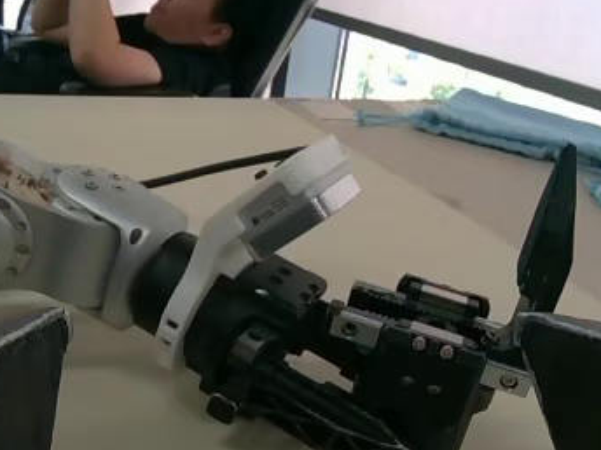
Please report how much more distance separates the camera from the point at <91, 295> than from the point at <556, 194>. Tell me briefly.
6.2 cm, approximately.
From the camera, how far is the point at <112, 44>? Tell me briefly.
Maybe 113.0 cm.
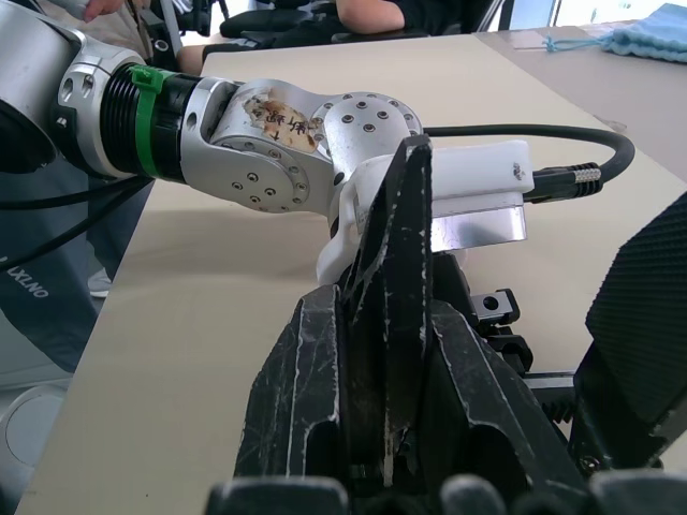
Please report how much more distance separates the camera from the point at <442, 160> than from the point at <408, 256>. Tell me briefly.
3.5 cm, approximately.
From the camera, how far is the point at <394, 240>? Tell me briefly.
Maybe 6.8 cm.
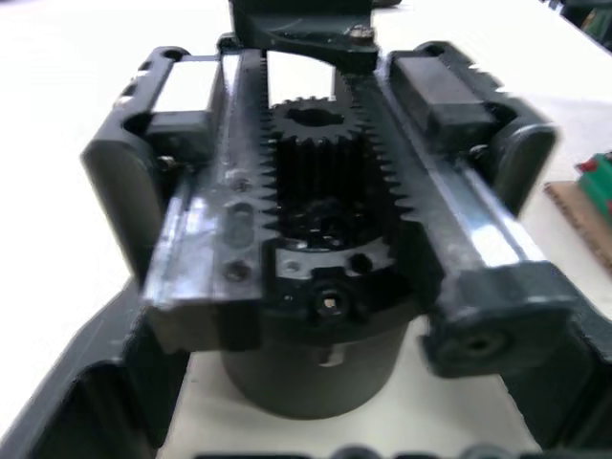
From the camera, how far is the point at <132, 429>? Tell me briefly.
Maybe 6.1 cm.
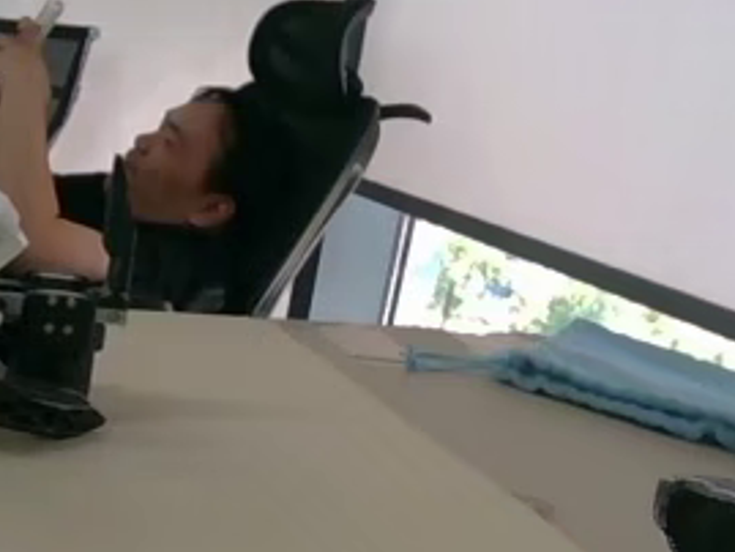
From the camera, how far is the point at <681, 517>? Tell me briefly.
Maybe 10.4 cm.
